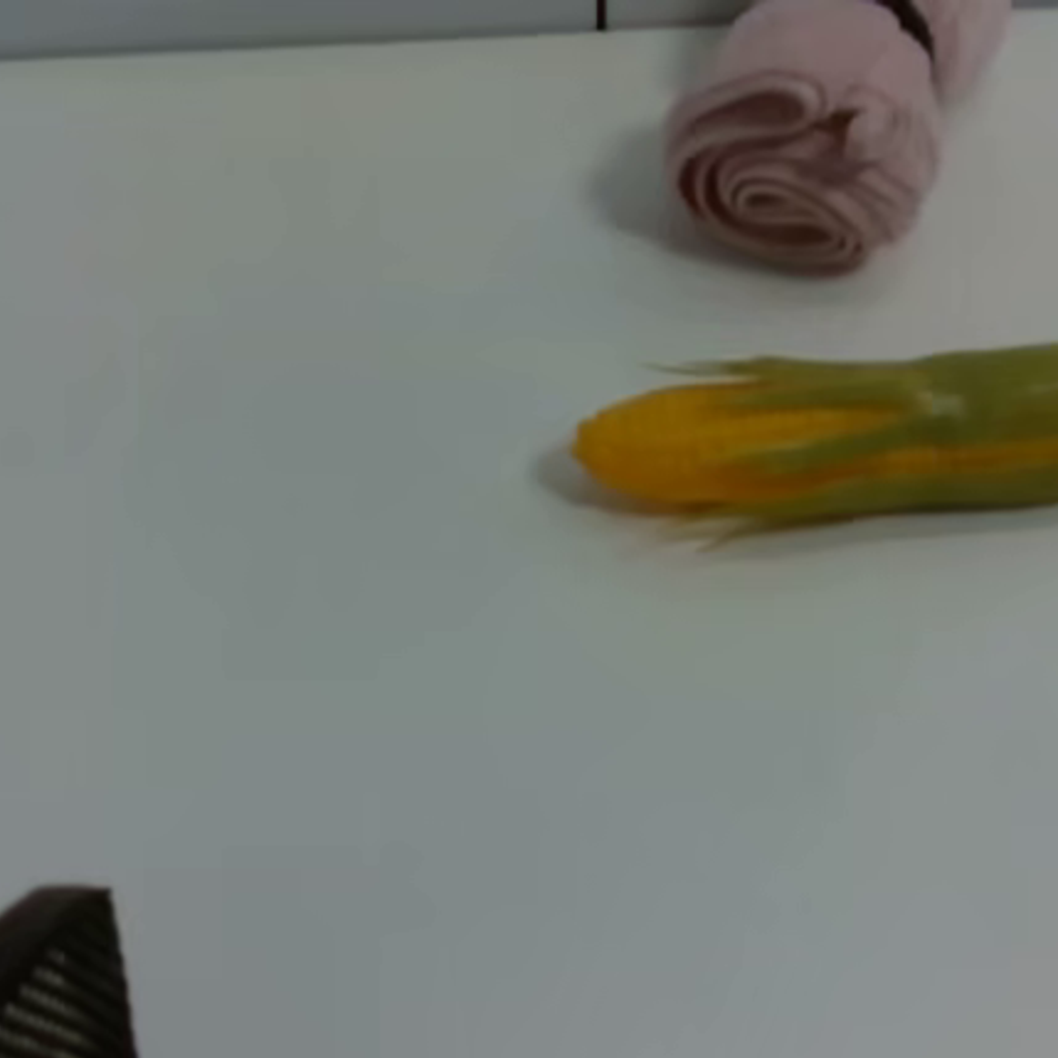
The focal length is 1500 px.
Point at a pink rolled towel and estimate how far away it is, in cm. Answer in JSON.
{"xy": [810, 149], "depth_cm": 48.1}
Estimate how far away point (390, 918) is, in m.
0.37
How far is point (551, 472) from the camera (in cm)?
47.2
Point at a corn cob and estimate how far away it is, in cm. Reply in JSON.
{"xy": [893, 432], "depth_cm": 43.5}
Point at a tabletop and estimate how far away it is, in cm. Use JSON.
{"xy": [245, 642], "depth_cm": 42.9}
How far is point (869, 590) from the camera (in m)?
0.44
